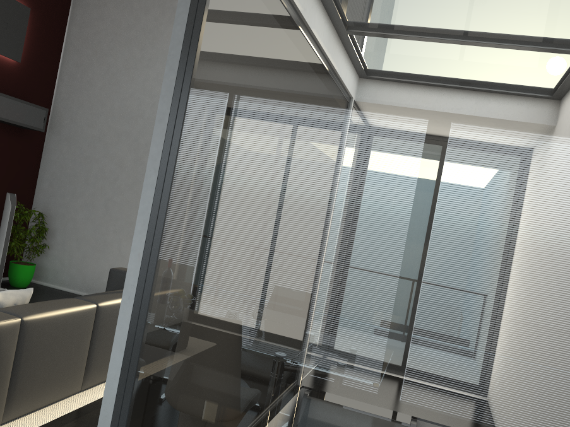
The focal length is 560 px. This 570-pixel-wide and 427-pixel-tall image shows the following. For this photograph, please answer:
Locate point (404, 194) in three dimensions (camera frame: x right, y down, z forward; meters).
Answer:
(0.38, -0.06, 1.76)

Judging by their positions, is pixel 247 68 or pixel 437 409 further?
pixel 247 68

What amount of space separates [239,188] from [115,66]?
6.05m

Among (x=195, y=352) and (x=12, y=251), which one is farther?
(x=12, y=251)

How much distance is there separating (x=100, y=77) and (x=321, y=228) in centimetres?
636

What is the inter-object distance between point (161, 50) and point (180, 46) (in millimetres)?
5485

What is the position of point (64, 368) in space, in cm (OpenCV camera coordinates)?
(-147, 103, 372)

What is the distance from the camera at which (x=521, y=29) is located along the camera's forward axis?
1696 millimetres

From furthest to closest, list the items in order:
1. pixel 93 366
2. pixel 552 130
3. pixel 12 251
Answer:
pixel 12 251, pixel 93 366, pixel 552 130

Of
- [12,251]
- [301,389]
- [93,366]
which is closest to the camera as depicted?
[301,389]

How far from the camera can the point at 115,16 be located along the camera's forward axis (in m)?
7.34

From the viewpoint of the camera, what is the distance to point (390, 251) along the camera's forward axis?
1.77 metres

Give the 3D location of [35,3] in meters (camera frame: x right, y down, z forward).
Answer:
(-3.12, -2.63, 6.94)

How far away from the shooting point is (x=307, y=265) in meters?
1.84

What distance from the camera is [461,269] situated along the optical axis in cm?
171

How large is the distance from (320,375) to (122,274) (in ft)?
13.8

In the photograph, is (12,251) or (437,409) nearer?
(437,409)

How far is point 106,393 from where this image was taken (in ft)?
6.58

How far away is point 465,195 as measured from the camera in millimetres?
1716

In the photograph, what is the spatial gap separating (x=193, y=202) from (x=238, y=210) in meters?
0.17

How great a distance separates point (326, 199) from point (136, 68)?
19.9 ft

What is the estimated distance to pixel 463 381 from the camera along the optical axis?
1692 mm

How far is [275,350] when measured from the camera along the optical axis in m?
1.85
